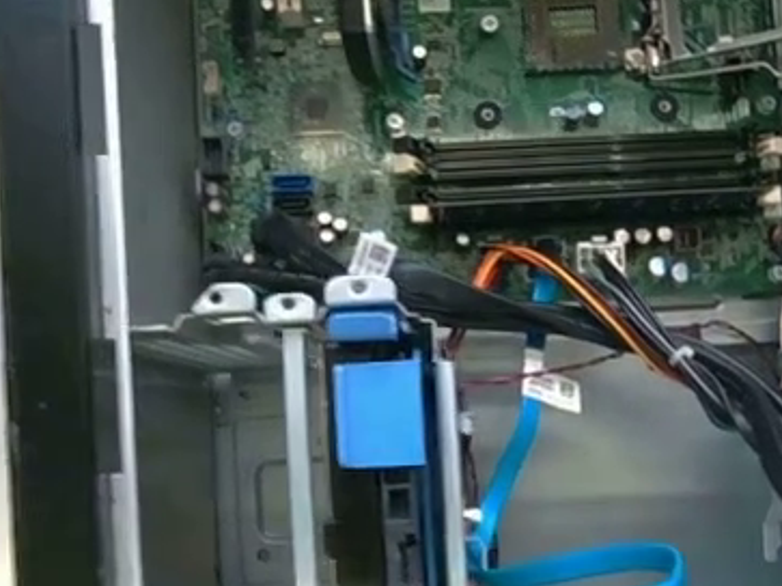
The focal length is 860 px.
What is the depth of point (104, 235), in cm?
20.7
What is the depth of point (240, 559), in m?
0.373
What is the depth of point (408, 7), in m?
0.362
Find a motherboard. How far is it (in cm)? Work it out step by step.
Position in the image: (451, 67)
Edges: (201, 90), (780, 90)
Size in the image = 780 - 201 = 579 px
Real size ~ 24.4 cm
Depth = focal length * real size / size in the image = 860 * 24.4 / 579 = 36.2 cm
